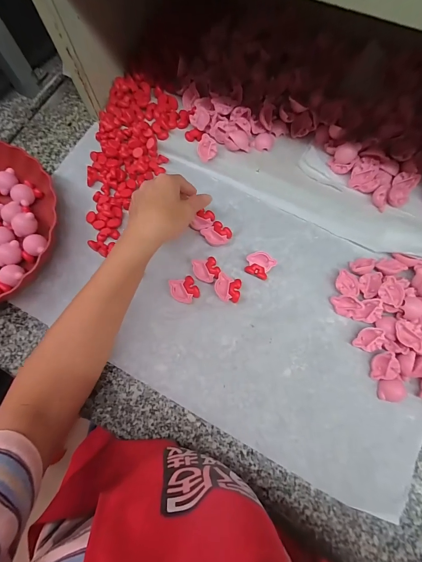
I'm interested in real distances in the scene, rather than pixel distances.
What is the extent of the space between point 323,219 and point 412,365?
0.693ft

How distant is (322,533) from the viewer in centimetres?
29.8

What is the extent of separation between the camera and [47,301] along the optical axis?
0.368 metres

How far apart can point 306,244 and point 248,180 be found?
126 mm

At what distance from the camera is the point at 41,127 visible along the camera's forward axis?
0.452m

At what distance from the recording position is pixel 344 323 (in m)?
0.360

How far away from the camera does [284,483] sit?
0.311 meters

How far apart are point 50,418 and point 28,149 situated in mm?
404

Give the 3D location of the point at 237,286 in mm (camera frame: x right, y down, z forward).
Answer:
(34, 7, 361)

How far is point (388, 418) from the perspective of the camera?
0.328m

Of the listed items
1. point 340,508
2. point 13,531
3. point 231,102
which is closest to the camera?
point 13,531

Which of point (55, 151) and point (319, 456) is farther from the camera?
point (55, 151)

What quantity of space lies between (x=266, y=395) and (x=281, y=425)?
0.035 meters

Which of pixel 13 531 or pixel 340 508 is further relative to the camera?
pixel 340 508

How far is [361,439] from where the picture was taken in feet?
1.063

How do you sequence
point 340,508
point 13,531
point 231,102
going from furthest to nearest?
point 231,102
point 340,508
point 13,531

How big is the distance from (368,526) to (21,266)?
0.514 metres

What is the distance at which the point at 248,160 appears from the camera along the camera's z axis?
1.342 feet

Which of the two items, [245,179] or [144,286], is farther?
[245,179]

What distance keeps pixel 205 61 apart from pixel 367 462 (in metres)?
0.594

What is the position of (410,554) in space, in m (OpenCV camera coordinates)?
(0.210, 0.287, 0.292)

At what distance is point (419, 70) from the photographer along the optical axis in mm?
412

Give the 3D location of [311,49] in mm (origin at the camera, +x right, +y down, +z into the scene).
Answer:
(155, -357, 429)
